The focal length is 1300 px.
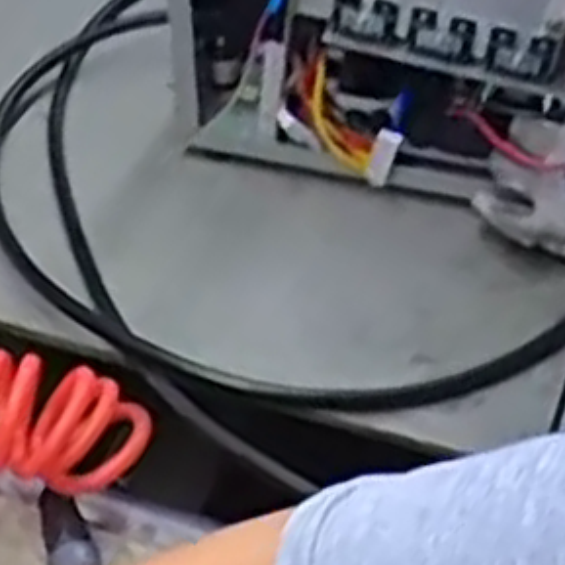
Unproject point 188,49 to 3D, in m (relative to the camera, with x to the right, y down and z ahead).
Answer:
(-0.060, -0.147, 0.831)

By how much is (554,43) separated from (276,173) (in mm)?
197

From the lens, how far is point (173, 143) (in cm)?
84.0

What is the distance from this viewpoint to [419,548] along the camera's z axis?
1.181 ft

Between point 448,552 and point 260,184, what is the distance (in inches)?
19.98

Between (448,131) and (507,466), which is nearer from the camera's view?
(507,466)

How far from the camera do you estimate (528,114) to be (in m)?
0.763

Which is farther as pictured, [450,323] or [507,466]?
[450,323]

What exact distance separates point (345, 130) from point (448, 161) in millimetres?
67

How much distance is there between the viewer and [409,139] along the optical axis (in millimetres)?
801

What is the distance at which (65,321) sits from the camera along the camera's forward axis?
2.395 ft

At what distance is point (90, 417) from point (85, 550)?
69 mm

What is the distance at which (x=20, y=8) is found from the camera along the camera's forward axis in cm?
101.1

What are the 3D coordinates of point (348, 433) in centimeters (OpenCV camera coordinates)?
(3.5, 7.9, 68.5)

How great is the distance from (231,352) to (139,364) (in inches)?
3.76

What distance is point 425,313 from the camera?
749mm

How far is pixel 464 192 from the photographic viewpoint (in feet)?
2.642

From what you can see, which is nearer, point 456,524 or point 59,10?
point 456,524

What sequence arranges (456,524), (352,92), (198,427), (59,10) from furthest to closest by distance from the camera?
1. (59,10)
2. (352,92)
3. (198,427)
4. (456,524)

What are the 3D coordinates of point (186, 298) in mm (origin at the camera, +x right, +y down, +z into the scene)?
(-59, 10, 793)

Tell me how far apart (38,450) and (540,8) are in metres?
0.361

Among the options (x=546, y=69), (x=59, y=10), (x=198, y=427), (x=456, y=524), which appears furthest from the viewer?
(x=59, y=10)

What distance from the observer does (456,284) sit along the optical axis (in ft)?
2.528
